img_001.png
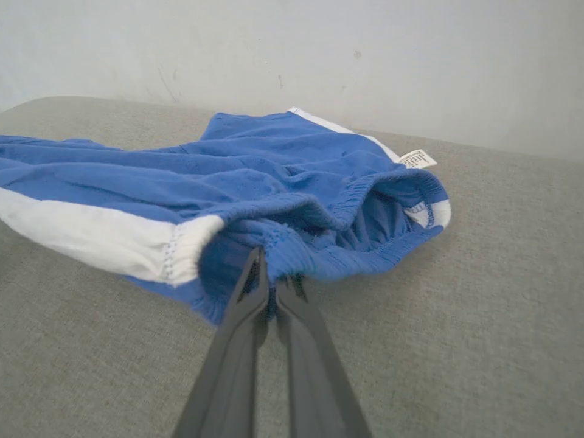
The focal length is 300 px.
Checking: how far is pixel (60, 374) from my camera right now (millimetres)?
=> 170
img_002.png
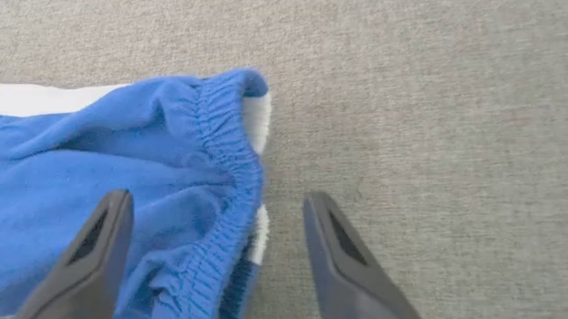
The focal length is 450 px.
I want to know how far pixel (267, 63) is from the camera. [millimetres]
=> 212
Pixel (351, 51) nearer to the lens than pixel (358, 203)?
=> no
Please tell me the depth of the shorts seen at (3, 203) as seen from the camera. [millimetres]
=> 194
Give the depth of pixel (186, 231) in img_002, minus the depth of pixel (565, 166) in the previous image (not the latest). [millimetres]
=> -131
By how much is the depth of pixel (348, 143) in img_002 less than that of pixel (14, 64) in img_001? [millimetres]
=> 559
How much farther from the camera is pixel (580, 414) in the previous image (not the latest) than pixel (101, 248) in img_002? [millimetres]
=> 50
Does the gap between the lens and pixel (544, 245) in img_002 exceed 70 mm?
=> yes
